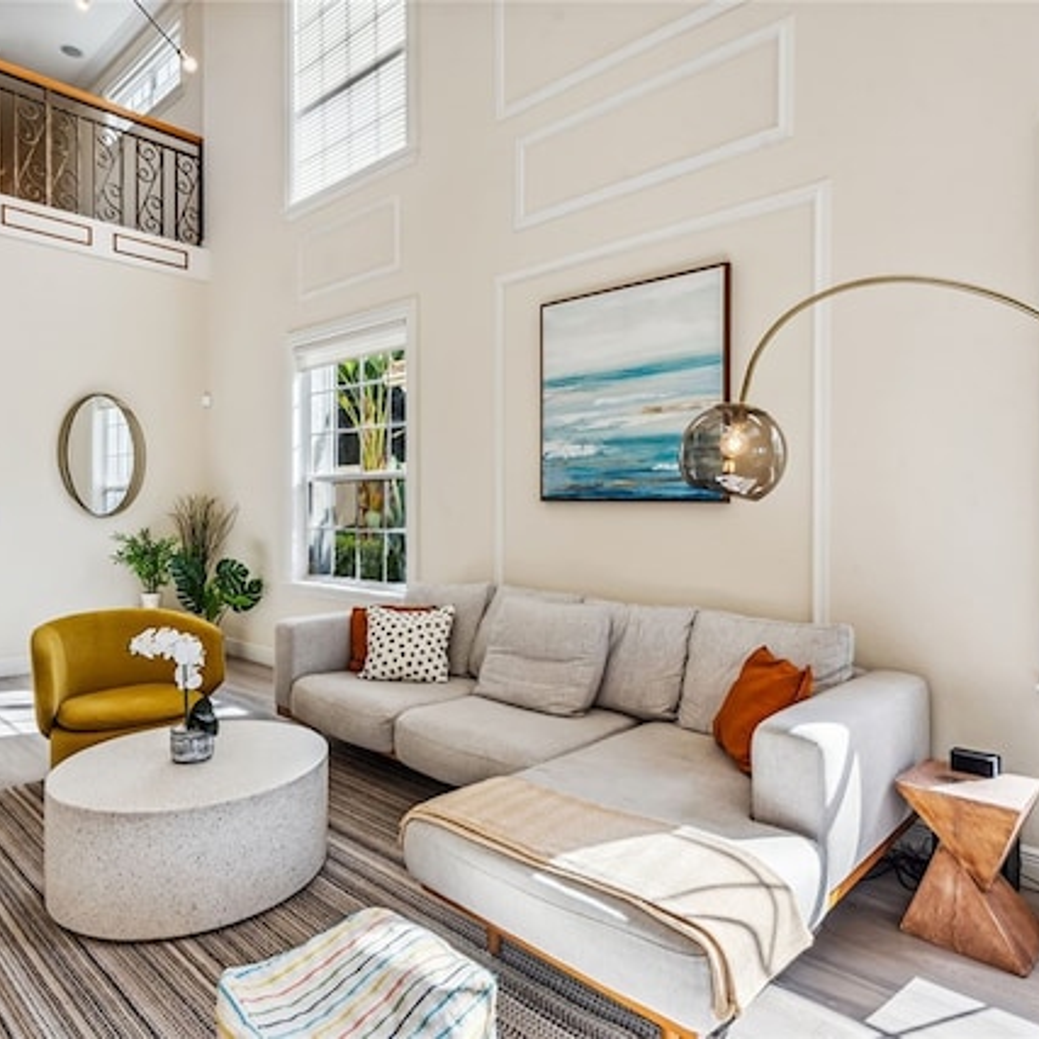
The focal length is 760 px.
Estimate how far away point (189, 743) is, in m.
2.555
